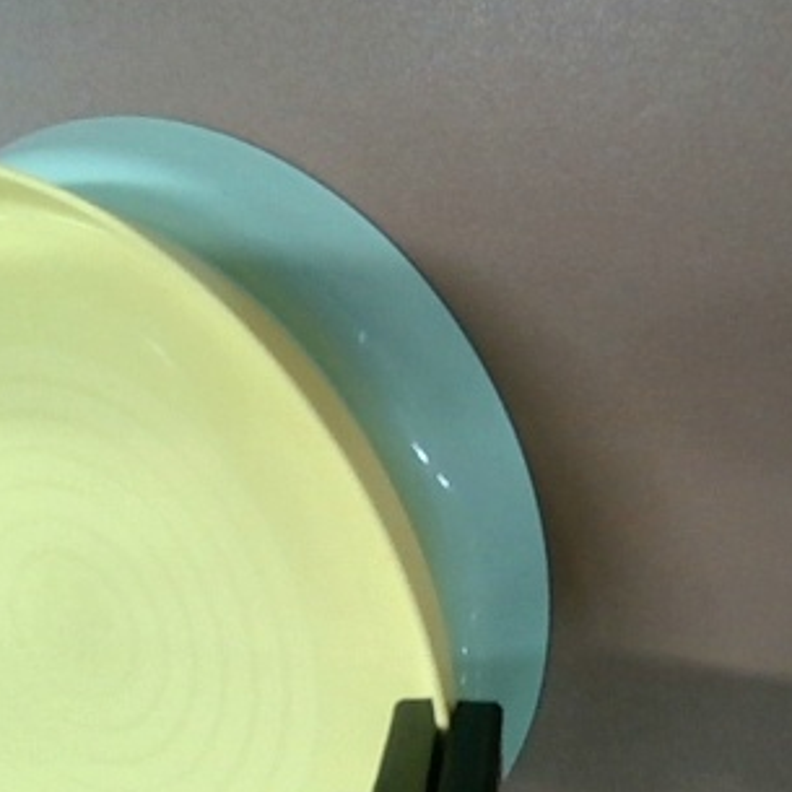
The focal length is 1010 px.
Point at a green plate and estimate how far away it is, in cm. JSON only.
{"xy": [440, 427], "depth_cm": 18.3}
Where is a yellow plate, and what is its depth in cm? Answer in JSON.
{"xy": [24, 556], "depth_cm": 20.1}
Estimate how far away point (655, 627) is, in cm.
18.2
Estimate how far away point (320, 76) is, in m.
0.179
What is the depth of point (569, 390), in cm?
17.7
